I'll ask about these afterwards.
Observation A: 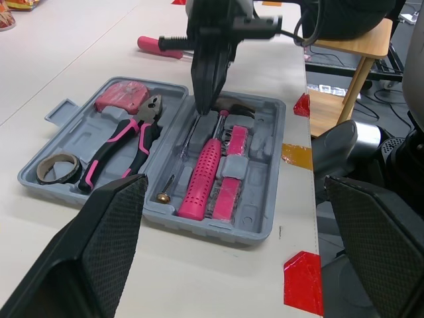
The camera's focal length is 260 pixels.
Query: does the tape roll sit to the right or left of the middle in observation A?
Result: left
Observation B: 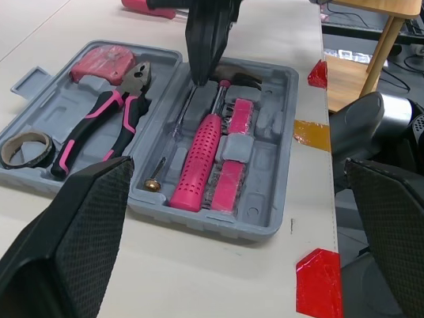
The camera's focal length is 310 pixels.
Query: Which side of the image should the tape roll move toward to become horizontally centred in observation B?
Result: right
